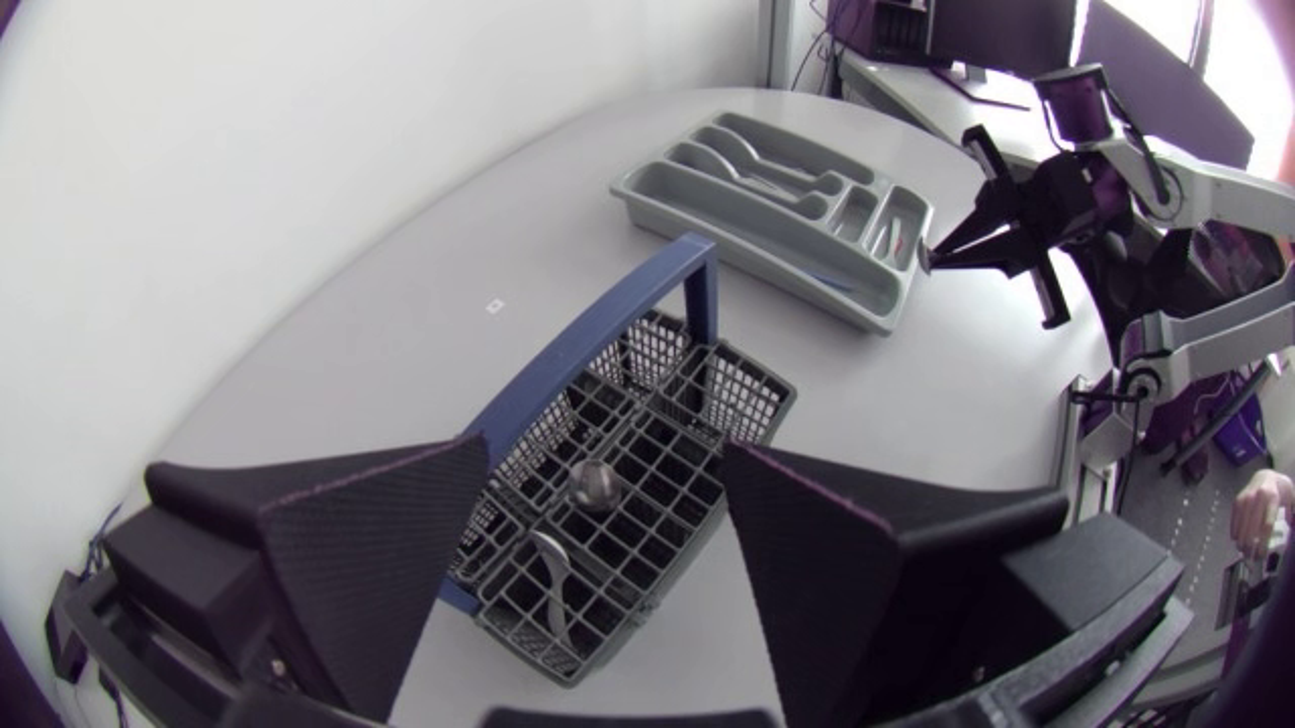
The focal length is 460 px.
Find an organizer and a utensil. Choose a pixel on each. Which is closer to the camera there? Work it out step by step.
Organizer: pixel (632, 397), depth ≈ 27.4 cm
Utensil: pixel (595, 484), depth ≈ 23.3 cm
Comparison: 23.3 < 27.4
Closer to the camera: utensil
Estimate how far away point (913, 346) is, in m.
0.420
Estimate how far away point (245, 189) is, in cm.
40.9
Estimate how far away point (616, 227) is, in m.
0.572
